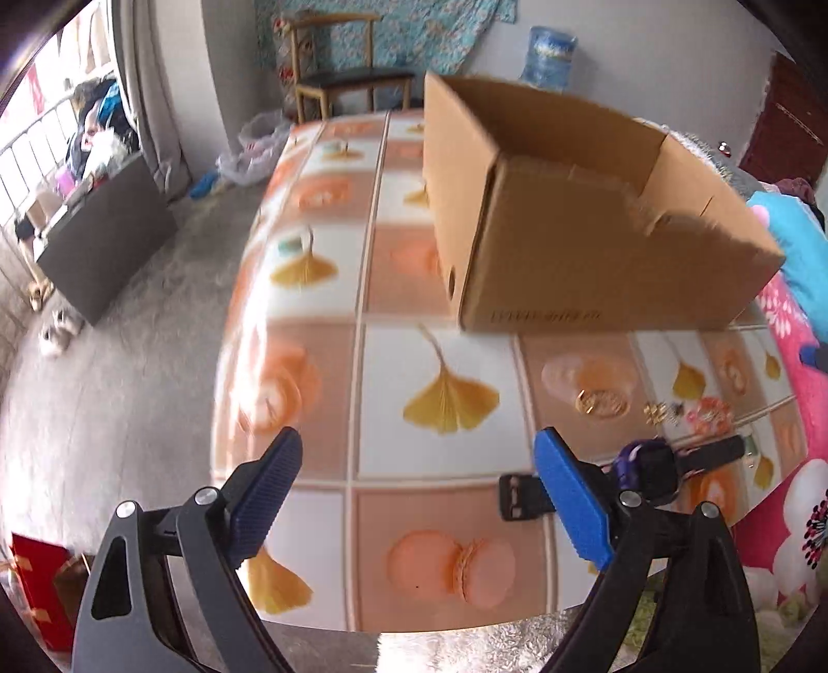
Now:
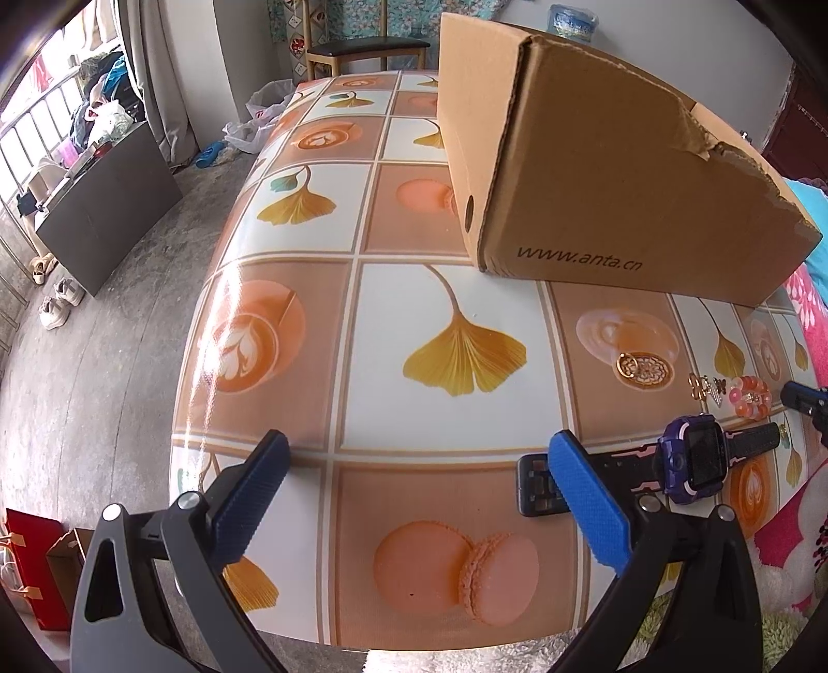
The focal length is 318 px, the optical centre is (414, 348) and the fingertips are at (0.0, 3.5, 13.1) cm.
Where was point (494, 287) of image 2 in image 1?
[474, 343]
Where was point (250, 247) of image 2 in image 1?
[268, 309]
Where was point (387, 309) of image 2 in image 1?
[387, 365]
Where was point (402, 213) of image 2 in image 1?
[396, 276]
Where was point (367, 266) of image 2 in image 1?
[369, 327]
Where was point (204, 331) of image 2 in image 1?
[233, 383]
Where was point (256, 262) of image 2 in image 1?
[275, 324]
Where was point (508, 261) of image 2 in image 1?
[484, 325]
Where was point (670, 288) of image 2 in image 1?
[633, 327]
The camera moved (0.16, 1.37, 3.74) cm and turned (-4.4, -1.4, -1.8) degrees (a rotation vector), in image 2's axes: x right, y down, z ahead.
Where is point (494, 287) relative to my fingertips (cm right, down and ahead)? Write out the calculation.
Match in image 1: (474, 343)
Lens distortion: too large to triangulate
Depth ≈ 15.2 cm
Right of the camera ≈ 4.0 cm
Down from the camera ≈ -3.0 cm
From the fingertips = (right, down, depth) − fingertips = (4.0, -3.0, 15.2) − (0.0, 3.5, 13.1) = (4.0, -6.5, 2.1) cm
Would the fingertips close on that exact spot? no
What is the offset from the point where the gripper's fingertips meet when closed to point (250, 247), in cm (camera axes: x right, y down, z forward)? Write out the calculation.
Match in image 1: (268, 309)
Lens distortion: too large to triangulate
Depth ≈ 16.2 cm
Right of the camera ≈ -9.6 cm
Down from the camera ≈ -5.9 cm
From the fingertips = (right, down, depth) − fingertips = (-9.6, -5.9, 16.2) − (0.0, 3.5, 13.1) = (-9.6, -9.4, 3.1) cm
Would the fingertips close on that exact spot? no
